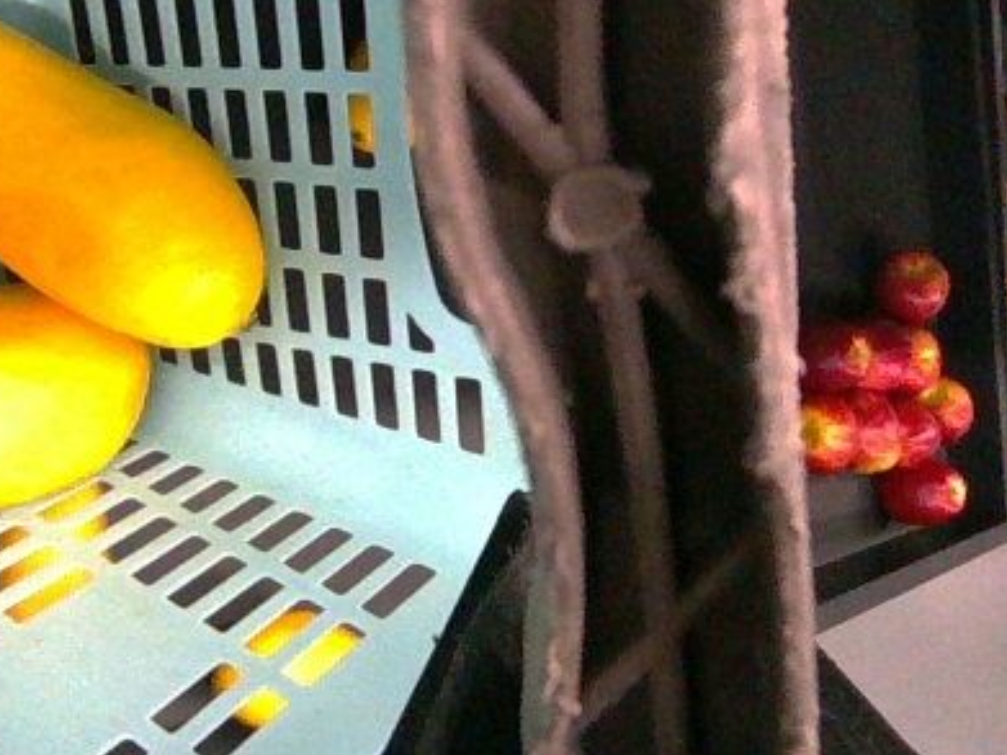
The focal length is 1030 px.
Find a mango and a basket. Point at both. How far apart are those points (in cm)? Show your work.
Mango: pixel (70, 176), depth ≈ 26.9 cm
Basket: pixel (122, 686), depth ≈ 24.8 cm
Gap in the image plane ≈ 12.8 cm
Depth gap = 26.9 - 24.8 = 2.1 cm
Total distance = sqrt(gap in the image plane^2 + depth gap^2) = sqrt(12.8^2 + 2.1^2) = 13.0 cm
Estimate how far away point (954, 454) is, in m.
1.148
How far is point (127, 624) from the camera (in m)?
0.264
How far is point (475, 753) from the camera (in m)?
0.071
